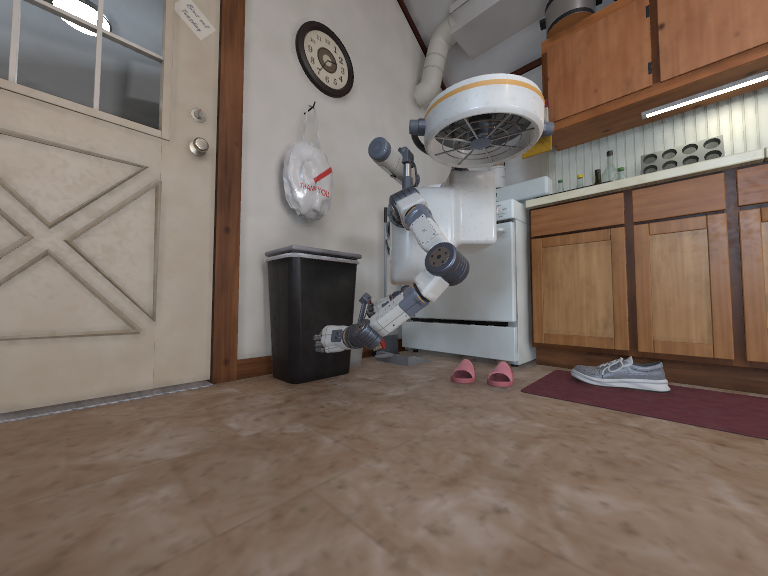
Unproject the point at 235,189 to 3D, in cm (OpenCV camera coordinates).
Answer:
(-64.9, -43.0, 134.0)

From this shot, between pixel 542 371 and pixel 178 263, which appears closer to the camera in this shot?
pixel 178 263

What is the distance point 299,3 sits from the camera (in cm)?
162.3

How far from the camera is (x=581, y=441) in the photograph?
2.417ft

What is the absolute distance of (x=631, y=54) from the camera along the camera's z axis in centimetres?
157.8

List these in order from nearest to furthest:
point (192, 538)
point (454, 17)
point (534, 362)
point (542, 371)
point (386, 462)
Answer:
1. point (192, 538)
2. point (386, 462)
3. point (542, 371)
4. point (534, 362)
5. point (454, 17)

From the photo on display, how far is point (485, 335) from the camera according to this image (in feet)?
5.339

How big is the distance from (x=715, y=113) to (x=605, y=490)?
2.086 meters

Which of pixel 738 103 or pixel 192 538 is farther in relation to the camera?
pixel 738 103

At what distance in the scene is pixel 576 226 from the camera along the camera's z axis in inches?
58.20

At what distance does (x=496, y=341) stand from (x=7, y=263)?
1.846m

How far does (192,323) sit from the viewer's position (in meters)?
1.220

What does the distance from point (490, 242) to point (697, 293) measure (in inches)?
36.41

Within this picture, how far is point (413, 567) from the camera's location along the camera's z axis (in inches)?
15.20

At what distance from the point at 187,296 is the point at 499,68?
2.637 m

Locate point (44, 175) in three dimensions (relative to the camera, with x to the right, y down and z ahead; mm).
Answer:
(-1050, -348, 948)

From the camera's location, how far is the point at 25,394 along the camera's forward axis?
907 millimetres

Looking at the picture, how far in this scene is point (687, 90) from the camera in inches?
58.50

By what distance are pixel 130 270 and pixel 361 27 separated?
6.410ft

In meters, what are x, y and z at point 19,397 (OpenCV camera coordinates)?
(-1.068, 0.321, 0.898)

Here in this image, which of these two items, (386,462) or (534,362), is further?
(534,362)

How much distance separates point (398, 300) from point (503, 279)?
3.362 ft

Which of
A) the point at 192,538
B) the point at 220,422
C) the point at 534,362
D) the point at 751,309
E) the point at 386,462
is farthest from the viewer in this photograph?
the point at 534,362
